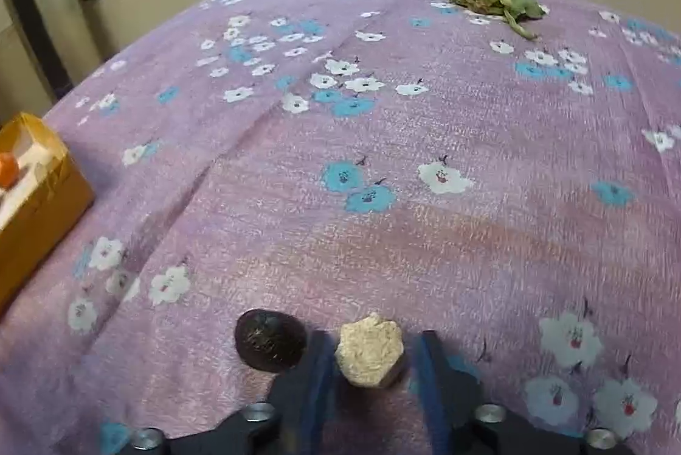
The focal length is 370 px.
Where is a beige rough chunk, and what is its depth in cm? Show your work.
Pixel: (371, 345)
Endpoints: (369, 315), (369, 387)
Size in pixels = 387 - 315 = 72 px
True size ≈ 2.3 cm
Distance from the camera = focal length · true size / size in pixels = 370 · 2.3 / 72 = 11.8 cm
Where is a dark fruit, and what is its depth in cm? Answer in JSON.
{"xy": [269, 340], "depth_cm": 11.5}
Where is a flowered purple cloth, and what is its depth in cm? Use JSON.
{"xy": [617, 236], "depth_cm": 14.5}
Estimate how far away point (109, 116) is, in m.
0.283
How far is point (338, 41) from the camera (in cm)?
29.9
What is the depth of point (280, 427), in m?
0.074
